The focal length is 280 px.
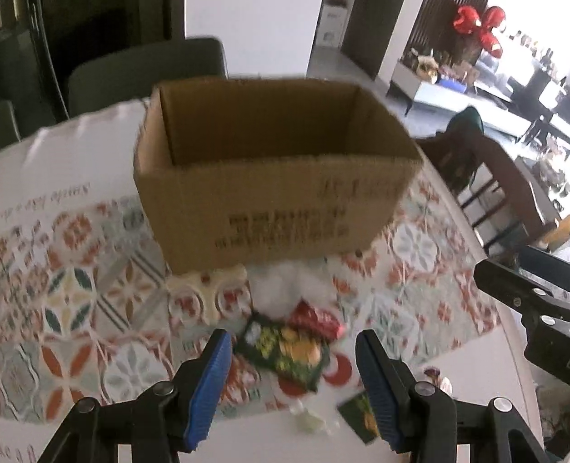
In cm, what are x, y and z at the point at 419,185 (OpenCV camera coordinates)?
(22.4, -8.2, 42.6)

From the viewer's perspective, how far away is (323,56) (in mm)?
2729

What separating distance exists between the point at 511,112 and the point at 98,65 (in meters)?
3.450

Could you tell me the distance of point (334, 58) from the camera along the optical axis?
8.935 feet

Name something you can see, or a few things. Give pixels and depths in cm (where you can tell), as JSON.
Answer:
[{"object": "open cardboard box", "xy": [278, 201], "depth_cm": 21.7}, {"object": "small green packet", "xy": [360, 415], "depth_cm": 21.7}, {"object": "patterned table runner", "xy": [47, 283]}, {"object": "white puffy bag", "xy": [283, 287], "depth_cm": 29.6}, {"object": "red packet", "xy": [315, 319], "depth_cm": 26.0}, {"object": "clear wrapper", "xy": [310, 419]}]

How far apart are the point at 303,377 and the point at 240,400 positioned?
6.4cm

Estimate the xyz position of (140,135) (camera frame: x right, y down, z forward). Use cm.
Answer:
(-11.2, -7.7, 18.8)

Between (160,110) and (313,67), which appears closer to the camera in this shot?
(160,110)

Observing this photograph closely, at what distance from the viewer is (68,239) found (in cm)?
29.5

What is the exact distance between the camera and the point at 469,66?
176.8 cm

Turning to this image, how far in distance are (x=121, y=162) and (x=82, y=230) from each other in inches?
5.24

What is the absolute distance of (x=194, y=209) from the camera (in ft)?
0.671

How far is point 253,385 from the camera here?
0.233 metres

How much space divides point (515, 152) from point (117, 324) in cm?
362.7

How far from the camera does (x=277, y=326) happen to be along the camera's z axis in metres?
0.260

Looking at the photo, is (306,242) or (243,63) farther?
(243,63)

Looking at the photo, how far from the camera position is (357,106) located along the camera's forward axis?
0.307m

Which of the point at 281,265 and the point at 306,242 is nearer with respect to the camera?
the point at 306,242
